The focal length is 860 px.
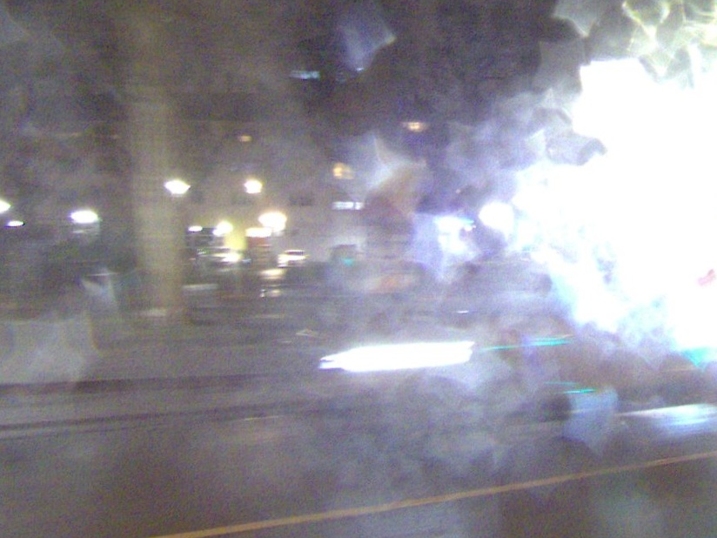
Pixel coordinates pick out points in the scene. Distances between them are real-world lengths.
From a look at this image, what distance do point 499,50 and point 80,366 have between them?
57.5 ft

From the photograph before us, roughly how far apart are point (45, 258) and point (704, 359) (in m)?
24.2

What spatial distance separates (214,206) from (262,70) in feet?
200

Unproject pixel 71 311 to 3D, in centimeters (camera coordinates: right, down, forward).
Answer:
(-482, 68, 1614)

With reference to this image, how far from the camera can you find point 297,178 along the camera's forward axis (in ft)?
265

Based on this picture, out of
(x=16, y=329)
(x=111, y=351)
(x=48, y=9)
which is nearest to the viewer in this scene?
(x=111, y=351)

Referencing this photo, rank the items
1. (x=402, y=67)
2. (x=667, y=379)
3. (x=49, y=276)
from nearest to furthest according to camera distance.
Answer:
1. (x=667, y=379)
2. (x=49, y=276)
3. (x=402, y=67)

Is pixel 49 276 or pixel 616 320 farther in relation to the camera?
pixel 49 276

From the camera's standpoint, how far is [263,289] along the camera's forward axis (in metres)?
21.5

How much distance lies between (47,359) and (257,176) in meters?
71.2

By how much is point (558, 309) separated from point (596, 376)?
0.63m

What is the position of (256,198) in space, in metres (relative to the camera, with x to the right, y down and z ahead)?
(-8.98, -6.20, 81.86)

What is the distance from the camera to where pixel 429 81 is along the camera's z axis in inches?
2178

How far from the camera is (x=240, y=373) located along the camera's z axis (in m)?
11.0

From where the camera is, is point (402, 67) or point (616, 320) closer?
point (616, 320)

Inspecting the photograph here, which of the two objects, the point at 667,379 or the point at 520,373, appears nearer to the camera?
the point at 520,373

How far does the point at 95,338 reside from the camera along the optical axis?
13.0 meters

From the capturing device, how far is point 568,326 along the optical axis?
6691 millimetres

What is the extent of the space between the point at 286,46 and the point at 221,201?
6004 centimetres

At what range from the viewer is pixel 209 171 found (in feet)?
269

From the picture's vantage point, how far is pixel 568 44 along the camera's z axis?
54.0ft

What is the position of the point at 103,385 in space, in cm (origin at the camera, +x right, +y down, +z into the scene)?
(-271, 121, 1016)

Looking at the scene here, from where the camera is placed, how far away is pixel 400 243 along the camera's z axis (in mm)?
16614
